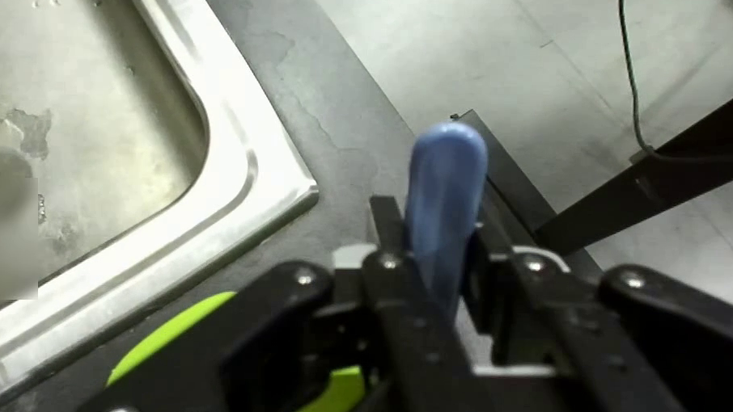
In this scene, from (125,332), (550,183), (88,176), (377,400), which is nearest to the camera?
(377,400)

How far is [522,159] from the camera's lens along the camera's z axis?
1.29 metres

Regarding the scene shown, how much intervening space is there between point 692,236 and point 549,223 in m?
0.38

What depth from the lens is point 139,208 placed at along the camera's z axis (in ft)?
1.47

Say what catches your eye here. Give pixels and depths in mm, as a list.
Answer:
- utensil (447, 182): 140 mm

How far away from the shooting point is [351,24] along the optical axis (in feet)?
4.42

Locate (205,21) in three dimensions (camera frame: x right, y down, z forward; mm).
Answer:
(-97, -111, 346)

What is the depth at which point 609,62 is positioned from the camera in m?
1.34

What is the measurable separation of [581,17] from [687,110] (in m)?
0.30

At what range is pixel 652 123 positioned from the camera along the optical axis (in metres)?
1.32

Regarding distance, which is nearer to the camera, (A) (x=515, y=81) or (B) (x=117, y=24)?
(B) (x=117, y=24)

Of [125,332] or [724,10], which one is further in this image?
[724,10]

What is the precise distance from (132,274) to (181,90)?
0.596 feet

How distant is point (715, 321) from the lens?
0.11m

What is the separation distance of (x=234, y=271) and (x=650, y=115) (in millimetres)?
1235

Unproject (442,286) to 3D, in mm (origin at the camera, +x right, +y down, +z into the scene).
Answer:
(19, 20, 152)

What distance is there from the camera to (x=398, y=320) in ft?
0.33

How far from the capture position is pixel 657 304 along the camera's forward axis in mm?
117
